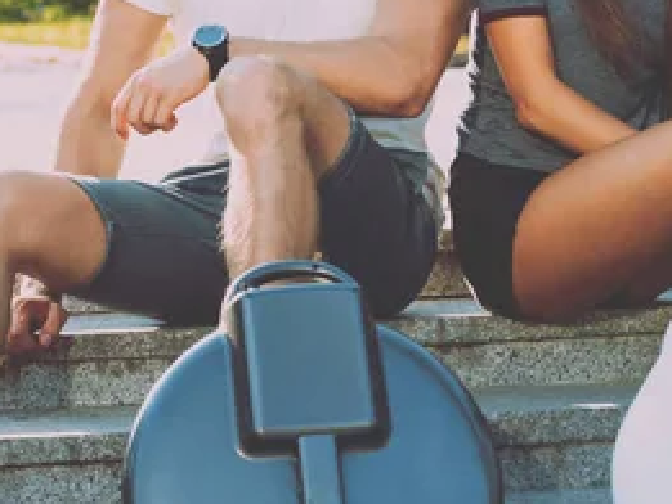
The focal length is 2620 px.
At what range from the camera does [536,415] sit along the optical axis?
4.96 m

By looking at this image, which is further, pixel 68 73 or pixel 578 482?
pixel 68 73

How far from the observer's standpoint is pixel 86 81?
5.18 meters

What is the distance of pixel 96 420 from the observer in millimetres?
5024

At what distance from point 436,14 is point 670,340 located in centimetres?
95

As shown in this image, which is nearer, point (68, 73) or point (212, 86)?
point (212, 86)

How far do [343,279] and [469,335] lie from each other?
3.29 feet

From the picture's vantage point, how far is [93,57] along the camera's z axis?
5.23m

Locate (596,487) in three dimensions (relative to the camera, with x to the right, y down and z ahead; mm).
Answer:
(500, 453, 5020)

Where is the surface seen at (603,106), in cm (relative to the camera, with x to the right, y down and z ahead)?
(53, -29, 519)

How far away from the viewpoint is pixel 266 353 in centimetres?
421

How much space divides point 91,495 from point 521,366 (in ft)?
3.20

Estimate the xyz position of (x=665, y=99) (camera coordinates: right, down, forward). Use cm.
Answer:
(67, -31, 529)

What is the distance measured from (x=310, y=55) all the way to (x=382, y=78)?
0.15m

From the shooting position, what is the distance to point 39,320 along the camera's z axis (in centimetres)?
505

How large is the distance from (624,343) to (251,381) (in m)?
1.32

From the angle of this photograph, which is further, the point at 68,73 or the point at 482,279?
the point at 68,73

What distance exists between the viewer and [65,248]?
15.7ft

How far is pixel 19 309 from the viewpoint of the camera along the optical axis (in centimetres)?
502

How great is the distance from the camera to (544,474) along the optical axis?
499cm

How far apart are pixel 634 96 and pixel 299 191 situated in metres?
0.97
